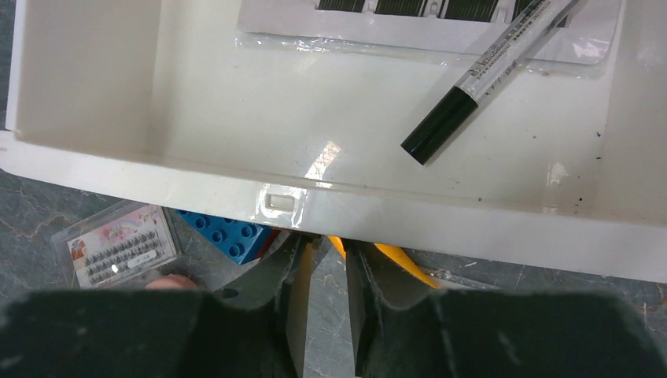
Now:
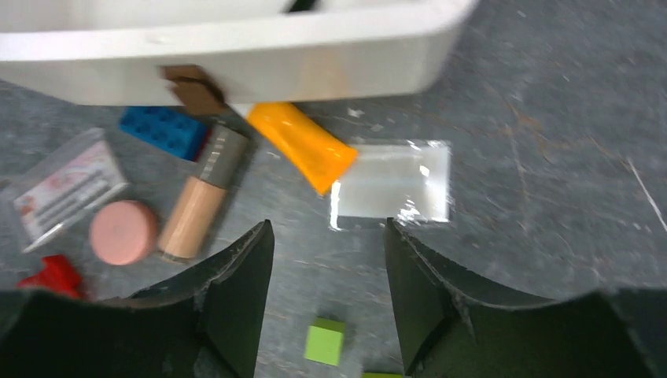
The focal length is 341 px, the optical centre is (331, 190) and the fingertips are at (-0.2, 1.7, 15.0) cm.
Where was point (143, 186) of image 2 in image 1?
[196, 261]
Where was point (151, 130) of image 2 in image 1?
[211, 225]
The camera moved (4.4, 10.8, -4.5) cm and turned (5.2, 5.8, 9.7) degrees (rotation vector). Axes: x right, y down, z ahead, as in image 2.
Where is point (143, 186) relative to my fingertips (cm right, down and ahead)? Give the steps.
In image 1: (196, 261)
Lens distortion: small
Without the rotation = (196, 261) rotated by (-5.2, -5.8, -9.7) degrees = (168, 325)
Disparity in y = 325 - 186 = 139 px
Pixels from centre = 325 - 190 = 135 px
Depth = (focal length · move down - pixels from centre · move ahead) / disparity = (341 · 10.8 - 135 · (-4.5)) / 139 = (3682.8 - (-607.5)) / 139 = 4290.3 / 139 = 30.9 cm
Right of the camera ≈ -17.2 cm
Down from the camera ≈ -0.4 cm
From the fingertips = (right, down, depth) - fingertips = (-17.2, -0.4, 30.9) - (-0.2, 1.7, 15.0) = (-17.0, -2.1, 15.9) cm
Would the fingertips close on that exact spot? no
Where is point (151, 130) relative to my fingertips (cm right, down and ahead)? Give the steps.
In image 1: (211, 225)
Lens distortion: small
Without the rotation = (211, 225) rotated by (-5.2, -5.8, -9.7) degrees = (179, 283)
Disparity in y = 283 - 130 = 153 px
Pixels from centre = 283 - 190 = 93 px
Depth = (focal length · move down - pixels from centre · move ahead) / disparity = (341 · 10.8 - 93 · (-4.5)) / 153 = (3682.8 - (-418.5)) / 153 = 4101.3 / 153 = 26.8 cm
Right of the camera ≈ -14.3 cm
Down from the camera ≈ -4.7 cm
From the fingertips = (right, down, depth) - fingertips = (-14.3, -4.7, 26.8) - (-0.2, 1.7, 15.0) = (-14.1, -6.4, 11.8) cm
Would the fingertips close on that exact spot? no
